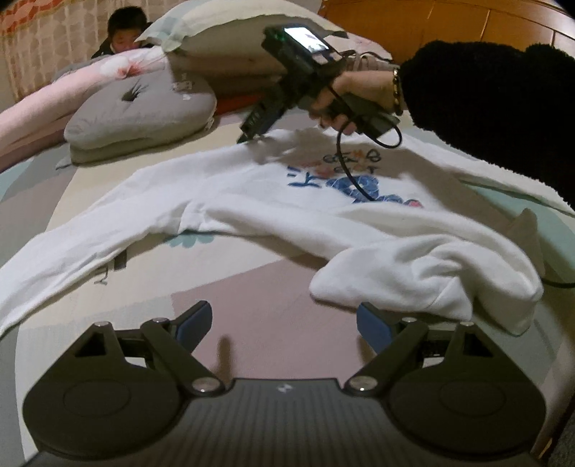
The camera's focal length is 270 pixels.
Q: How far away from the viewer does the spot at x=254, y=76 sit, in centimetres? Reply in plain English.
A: Depth: 62.6 cm.
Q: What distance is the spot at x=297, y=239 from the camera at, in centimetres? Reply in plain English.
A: The spot at x=297, y=239 sits about 21.0 cm away.
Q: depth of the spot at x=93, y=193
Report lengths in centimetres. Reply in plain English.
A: Looks like 30.9 cm.
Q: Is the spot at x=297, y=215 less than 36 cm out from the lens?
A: Yes.
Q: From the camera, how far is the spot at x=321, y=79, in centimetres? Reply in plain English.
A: I'd estimate 25.1 cm.
